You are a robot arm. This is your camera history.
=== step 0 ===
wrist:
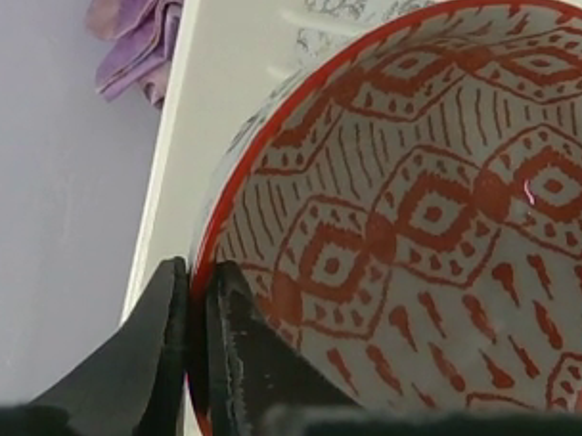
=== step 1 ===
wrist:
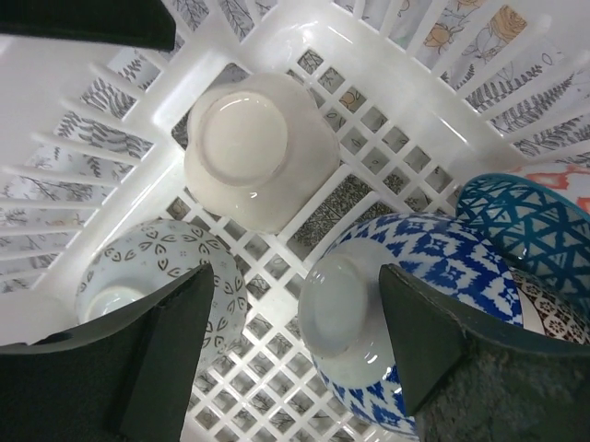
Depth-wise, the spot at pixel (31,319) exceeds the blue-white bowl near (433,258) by 3.1 inches.
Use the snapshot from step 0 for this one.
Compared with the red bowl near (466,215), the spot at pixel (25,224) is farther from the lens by 21.7 inches.
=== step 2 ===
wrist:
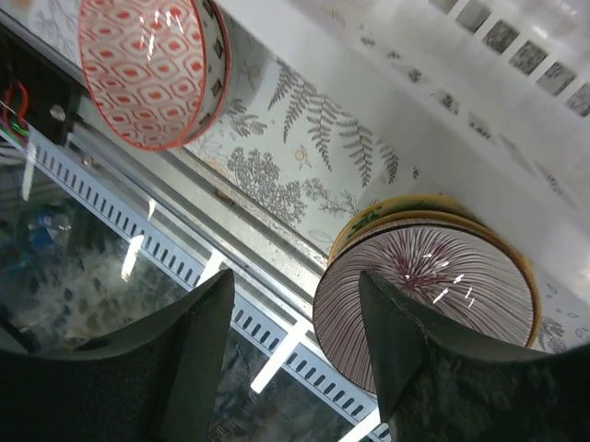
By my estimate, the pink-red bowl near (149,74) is 11.0 inches from the camera.
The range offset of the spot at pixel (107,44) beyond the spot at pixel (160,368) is 7.4 inches.
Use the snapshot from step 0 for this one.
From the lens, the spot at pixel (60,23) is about 28.1 inches away.
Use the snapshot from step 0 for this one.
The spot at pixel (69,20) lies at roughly 28.2 inches from the camera.
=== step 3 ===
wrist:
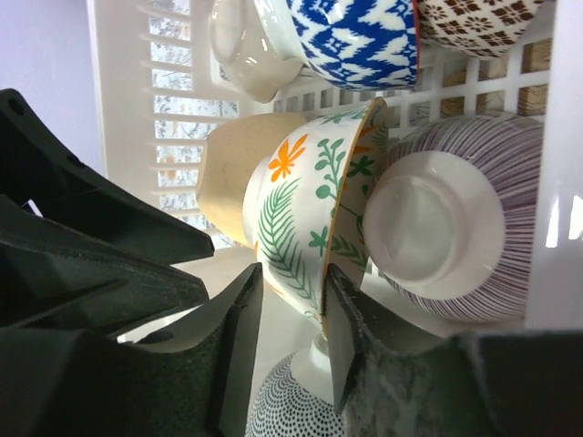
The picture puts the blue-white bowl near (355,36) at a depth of 5.4 inches.
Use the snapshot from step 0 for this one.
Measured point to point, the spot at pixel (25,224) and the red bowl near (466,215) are 24.8 inches apart.
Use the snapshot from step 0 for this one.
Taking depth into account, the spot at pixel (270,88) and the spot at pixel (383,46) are 4.3 inches apart.
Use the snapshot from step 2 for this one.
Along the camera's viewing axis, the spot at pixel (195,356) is 3.7 inches out.
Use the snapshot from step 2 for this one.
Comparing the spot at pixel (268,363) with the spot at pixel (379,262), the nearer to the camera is the spot at pixel (379,262).
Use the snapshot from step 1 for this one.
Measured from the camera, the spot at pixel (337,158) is 8.3 inches away.
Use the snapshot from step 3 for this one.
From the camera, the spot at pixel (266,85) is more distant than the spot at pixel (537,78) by 4.2 inches.
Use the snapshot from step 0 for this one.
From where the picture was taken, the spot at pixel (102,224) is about 29.9 inches away.
